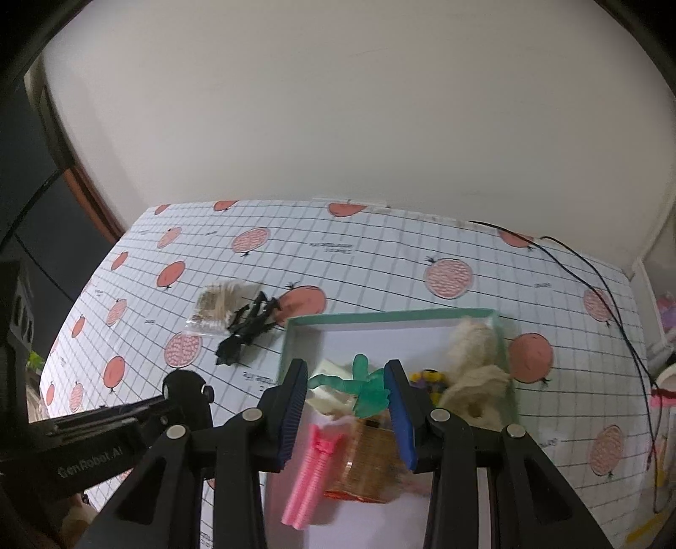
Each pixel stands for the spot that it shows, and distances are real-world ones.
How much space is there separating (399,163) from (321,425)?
378mm

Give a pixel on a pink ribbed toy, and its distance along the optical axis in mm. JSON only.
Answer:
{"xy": [312, 472], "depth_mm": 179}

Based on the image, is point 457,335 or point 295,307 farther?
point 295,307

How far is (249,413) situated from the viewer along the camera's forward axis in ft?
0.252

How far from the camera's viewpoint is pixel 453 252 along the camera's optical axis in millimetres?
335

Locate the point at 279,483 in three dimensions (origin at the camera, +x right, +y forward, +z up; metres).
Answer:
(-0.059, 0.196, -0.184)

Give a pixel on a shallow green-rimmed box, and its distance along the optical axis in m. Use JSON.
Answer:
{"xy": [392, 316], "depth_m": 0.268}

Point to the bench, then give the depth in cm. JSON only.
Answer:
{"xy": [380, 262], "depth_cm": 34.6}

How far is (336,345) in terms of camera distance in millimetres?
274

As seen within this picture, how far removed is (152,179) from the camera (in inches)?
21.90

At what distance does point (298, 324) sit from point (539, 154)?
0.421 meters

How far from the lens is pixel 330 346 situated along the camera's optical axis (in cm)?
27.5

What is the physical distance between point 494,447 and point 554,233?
17.86 inches

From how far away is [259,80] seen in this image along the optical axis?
0.300 meters

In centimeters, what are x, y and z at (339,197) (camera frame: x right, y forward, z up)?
(-0.2, 44.5, 17.2)

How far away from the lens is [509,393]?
197mm

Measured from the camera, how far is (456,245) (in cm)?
34.2

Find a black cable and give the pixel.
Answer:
(609, 304)

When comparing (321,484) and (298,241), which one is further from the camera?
(298,241)

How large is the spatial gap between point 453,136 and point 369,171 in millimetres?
149

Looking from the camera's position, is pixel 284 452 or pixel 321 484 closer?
pixel 284 452

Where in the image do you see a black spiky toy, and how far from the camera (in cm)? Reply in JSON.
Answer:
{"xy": [247, 327], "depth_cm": 29.6}
